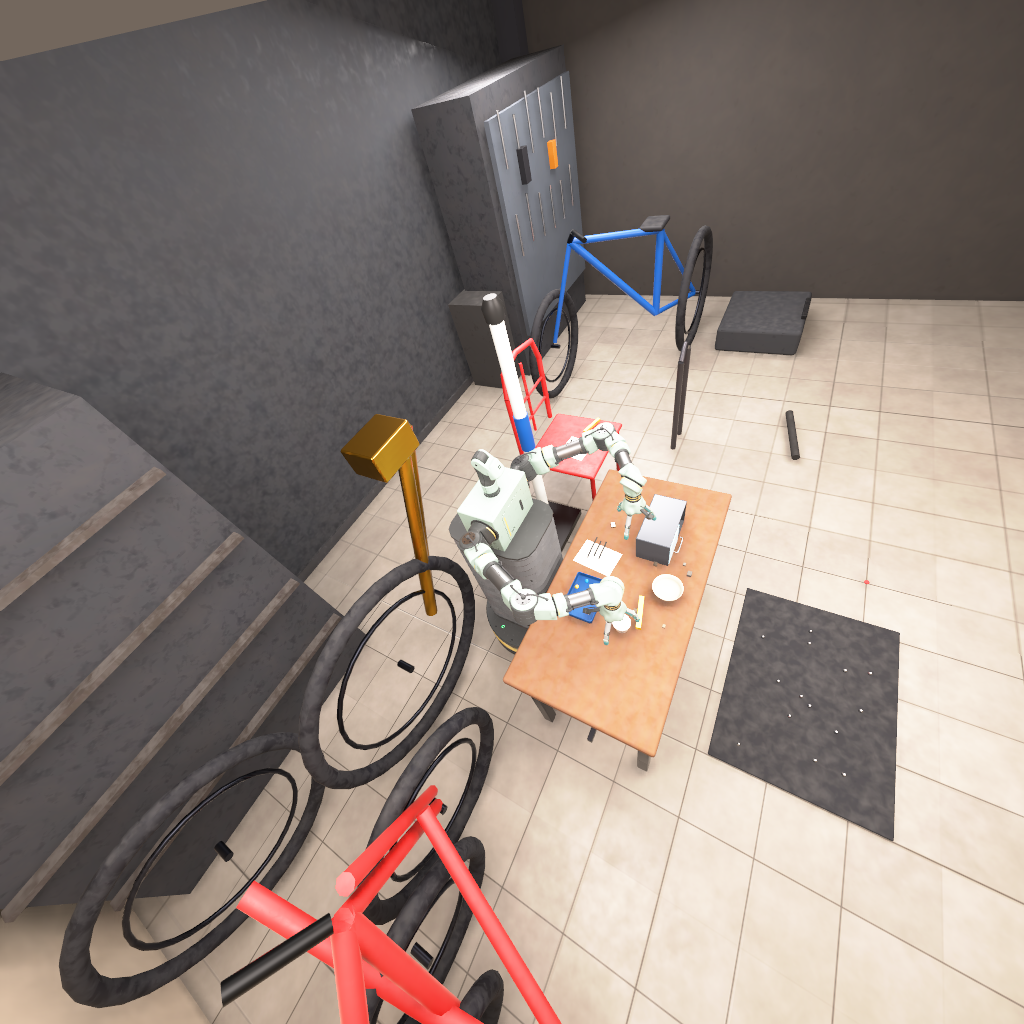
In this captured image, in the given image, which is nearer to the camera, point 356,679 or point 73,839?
point 73,839

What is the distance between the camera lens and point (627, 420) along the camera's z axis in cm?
358.0

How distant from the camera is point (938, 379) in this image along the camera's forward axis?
3117mm

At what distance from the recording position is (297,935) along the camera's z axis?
90.2 cm

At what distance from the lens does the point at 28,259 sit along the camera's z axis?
1.726 m

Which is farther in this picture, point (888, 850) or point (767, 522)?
point (767, 522)

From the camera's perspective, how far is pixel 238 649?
191.9 centimetres

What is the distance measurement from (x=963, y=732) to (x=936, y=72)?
409.1 centimetres

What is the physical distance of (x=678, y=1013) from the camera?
5.082 ft

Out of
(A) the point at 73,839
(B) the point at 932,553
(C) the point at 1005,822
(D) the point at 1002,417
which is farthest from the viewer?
(D) the point at 1002,417

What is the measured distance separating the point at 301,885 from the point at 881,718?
2851mm

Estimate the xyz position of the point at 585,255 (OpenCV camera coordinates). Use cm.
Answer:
(56.1, -195.8, 322.7)

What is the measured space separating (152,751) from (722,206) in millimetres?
5501

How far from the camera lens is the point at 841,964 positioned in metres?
1.537

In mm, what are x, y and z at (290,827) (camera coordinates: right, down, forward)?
(-1159, 1651, 2214)

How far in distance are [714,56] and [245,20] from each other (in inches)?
127.19

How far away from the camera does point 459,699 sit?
2434mm

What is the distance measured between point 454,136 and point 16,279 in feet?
8.640

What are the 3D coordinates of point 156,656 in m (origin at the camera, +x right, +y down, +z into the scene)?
(-1.448, 0.589, 1.723)

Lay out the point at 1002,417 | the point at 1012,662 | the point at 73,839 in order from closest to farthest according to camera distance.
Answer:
the point at 73,839, the point at 1012,662, the point at 1002,417

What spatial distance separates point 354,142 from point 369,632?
3120mm

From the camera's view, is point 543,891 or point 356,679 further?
point 356,679

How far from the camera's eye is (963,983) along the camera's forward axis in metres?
1.453
